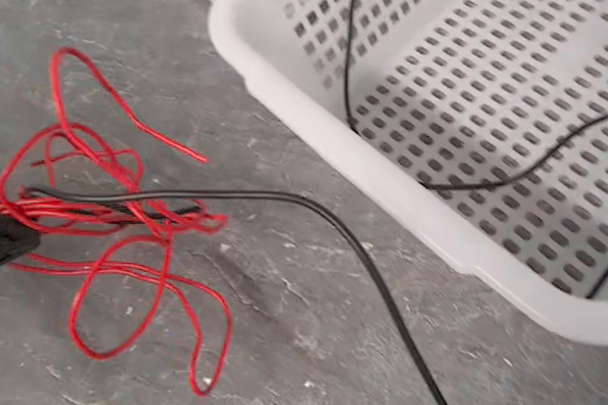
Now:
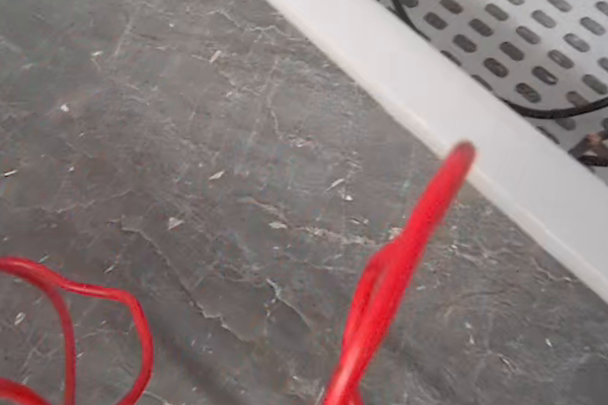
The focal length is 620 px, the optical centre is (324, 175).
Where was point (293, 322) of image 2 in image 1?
[299, 303]
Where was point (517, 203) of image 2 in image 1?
[377, 195]
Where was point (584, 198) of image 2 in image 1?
[407, 190]
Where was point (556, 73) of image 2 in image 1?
[463, 140]
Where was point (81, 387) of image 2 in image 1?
[167, 349]
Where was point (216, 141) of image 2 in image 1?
[251, 196]
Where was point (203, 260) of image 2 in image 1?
[242, 269]
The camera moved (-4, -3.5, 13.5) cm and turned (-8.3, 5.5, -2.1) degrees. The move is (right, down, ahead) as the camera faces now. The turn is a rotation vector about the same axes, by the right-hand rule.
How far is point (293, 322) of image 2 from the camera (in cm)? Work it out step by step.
Match in image 1: (299, 303)
Lens distortion: small, but non-square pixels can throw off triangulation
Depth by eye ≈ 22.5 cm
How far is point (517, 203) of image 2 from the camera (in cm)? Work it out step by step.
Match in image 1: (377, 195)
Lens distortion: small
Corrected for the turn = (377, 195) rotated by (8.3, -5.5, 2.1) degrees = (318, 106)
Shift in x = 318 − 517 = -199 px
Pixels from centre = 318 − 324 = -6 px
Depth = (focal length × move right − pixels from centre × move ahead) / shift = (620 × (-4) − (-6) × 13.5) / (-199) = (-2480 − (-81)) / (-199) = -2399 / (-199) = 12.1 cm
